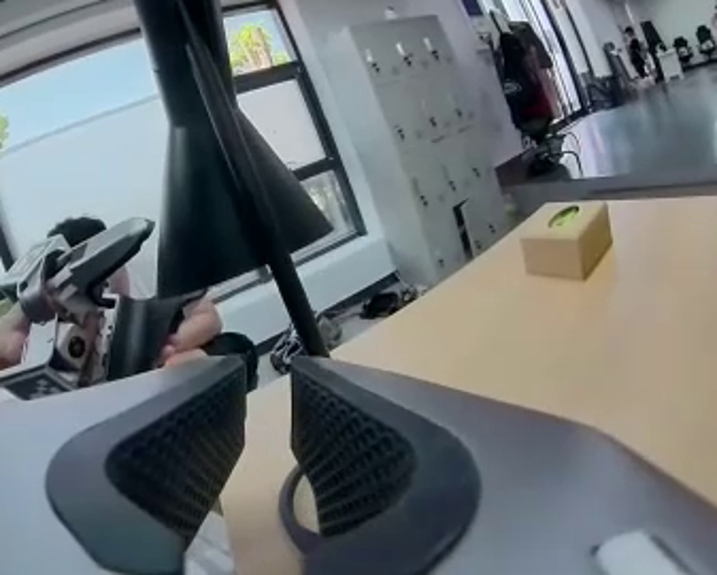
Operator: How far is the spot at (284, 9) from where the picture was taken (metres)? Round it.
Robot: About 1.85 m.
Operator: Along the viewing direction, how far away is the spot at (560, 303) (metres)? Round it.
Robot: About 0.52 m.
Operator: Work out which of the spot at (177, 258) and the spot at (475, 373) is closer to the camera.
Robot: The spot at (177, 258).
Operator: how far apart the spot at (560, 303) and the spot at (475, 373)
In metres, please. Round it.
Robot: About 0.19 m.
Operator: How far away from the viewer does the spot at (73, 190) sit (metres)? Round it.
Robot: About 1.53 m.
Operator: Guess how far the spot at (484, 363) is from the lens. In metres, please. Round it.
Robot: About 0.47 m.
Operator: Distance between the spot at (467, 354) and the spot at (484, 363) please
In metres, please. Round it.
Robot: About 0.03 m.
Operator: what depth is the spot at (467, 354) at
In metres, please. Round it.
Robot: About 0.50 m.
